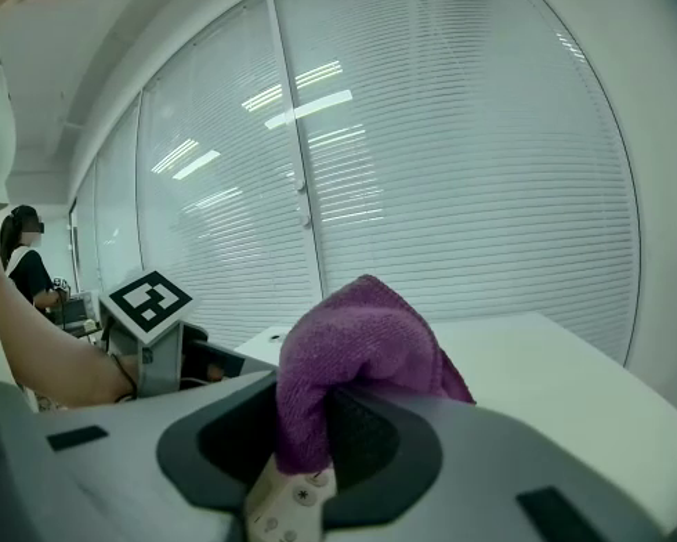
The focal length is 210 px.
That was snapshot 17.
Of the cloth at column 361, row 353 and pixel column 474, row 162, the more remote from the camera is pixel column 474, row 162.
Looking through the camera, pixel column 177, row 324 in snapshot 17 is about 0.130 m away.
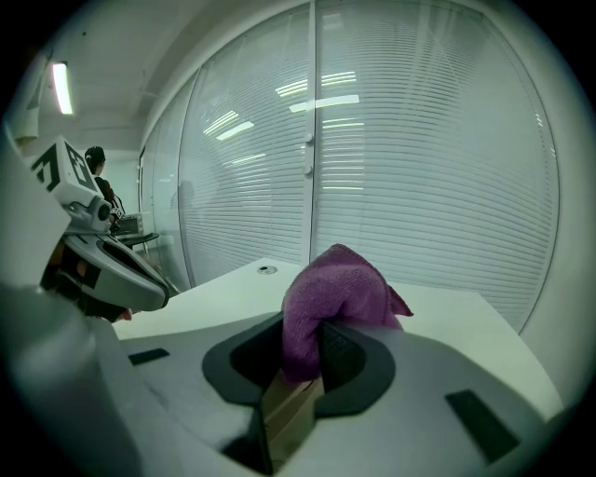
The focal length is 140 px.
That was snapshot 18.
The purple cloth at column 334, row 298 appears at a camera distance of 0.083 m.
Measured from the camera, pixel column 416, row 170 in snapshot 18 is 0.312 m away.
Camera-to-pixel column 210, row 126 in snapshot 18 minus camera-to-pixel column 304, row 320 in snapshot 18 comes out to 0.544 m.
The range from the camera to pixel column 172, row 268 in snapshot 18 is 1.281 m.
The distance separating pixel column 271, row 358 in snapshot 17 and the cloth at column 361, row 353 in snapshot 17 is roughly 0.440 m.
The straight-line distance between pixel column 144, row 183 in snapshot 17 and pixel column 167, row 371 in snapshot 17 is 1.377 m.
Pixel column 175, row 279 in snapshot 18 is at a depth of 1.312 m.
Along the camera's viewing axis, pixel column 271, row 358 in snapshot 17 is 0.458 m out.
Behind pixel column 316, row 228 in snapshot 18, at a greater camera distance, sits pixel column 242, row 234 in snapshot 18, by 0.151 m.
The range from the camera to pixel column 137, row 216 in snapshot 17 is 0.888 m.
